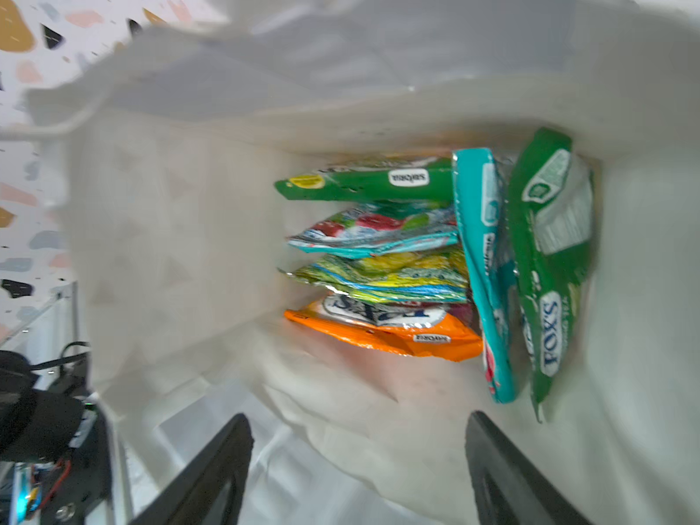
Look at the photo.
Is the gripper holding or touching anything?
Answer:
No, the gripper's fingers are open and there is nothing between them.
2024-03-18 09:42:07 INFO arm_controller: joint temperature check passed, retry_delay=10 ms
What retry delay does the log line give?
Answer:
The log line gives a retry delay of 10 ms.
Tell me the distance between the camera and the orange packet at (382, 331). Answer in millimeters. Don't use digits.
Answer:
Two hundred four millimetres
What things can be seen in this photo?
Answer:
A white bag or bin with several colourful packets inside, two dark gripper fingers, a patterned surface and some dark equipment with wires.
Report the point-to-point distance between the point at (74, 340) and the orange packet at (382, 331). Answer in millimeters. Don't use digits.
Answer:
Five hundred eighteen millimetres
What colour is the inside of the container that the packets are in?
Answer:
White
